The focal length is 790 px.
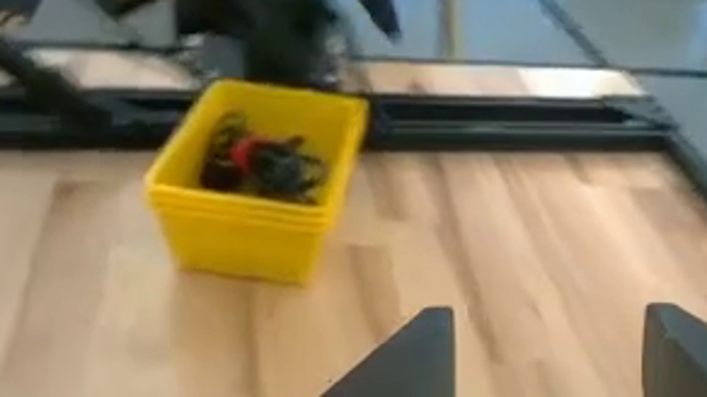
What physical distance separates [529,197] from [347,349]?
235 millimetres

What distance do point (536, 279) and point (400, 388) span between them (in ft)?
1.625

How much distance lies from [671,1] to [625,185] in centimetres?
358.7

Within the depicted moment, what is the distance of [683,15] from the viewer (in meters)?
3.657

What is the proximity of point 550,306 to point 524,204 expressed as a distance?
5.02 inches

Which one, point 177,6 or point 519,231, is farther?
point 519,231

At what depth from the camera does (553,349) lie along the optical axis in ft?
1.623

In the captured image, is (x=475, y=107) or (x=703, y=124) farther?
(x=703, y=124)

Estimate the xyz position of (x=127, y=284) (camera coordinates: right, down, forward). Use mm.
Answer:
(-140, 55, 527)

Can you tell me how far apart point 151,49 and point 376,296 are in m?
0.403

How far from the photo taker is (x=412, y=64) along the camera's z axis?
2.750 ft

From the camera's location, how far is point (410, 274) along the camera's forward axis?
1.809 feet

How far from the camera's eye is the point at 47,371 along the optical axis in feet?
1.516

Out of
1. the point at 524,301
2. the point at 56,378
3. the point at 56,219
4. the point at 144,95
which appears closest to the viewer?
the point at 56,378

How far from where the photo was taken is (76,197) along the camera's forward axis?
601 mm

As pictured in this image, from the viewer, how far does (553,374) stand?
1.562ft

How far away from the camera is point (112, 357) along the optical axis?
0.474 m

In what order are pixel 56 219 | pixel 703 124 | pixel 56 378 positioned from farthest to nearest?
pixel 703 124, pixel 56 219, pixel 56 378

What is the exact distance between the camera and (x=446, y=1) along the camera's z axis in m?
1.328

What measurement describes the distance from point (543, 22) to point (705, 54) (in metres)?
0.732

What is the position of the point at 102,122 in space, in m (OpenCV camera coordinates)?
(-0.190, -0.059, 0.647)

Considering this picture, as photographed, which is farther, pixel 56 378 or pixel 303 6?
pixel 303 6

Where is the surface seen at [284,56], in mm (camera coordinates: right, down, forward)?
(-49, -108, 616)
